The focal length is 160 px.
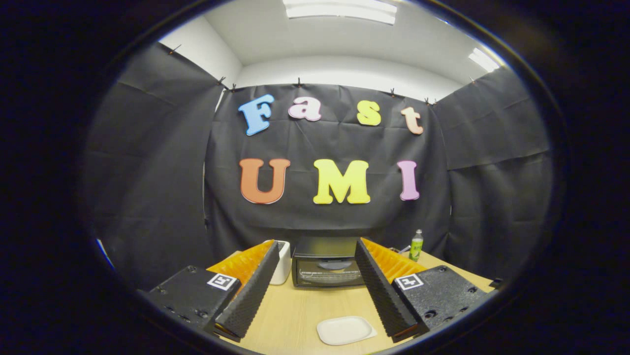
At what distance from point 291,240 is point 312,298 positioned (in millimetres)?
448

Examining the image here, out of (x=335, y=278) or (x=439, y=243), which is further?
(x=439, y=243)

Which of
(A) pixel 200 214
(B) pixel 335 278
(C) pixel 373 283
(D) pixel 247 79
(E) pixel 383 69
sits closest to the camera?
(C) pixel 373 283

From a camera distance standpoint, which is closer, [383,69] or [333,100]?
[333,100]

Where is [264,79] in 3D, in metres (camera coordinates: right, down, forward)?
(-0.515, -1.092, 1.111)

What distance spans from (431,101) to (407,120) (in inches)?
26.00

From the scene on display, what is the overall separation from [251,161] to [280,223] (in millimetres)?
458

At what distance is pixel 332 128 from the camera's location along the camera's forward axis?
1000mm

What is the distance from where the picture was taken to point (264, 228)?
822 millimetres

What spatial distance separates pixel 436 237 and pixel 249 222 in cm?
134.3

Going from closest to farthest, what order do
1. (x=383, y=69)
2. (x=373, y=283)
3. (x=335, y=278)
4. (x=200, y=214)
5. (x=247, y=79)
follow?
(x=373, y=283), (x=335, y=278), (x=200, y=214), (x=247, y=79), (x=383, y=69)

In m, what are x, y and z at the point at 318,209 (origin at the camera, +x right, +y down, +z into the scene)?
(-0.008, 0.185, 0.892)

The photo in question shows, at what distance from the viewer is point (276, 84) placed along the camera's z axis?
0.997 meters

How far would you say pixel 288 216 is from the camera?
2.817ft

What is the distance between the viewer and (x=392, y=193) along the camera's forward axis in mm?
946

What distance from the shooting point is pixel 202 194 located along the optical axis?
769 millimetres

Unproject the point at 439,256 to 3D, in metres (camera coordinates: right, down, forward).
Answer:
(1.004, 0.722, 0.875)

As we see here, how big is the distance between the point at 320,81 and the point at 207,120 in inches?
38.39

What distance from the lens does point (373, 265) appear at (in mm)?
92

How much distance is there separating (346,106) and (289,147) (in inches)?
21.56

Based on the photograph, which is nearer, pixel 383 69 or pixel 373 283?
pixel 373 283

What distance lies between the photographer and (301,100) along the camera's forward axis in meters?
0.999

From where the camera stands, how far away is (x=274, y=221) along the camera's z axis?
0.840m
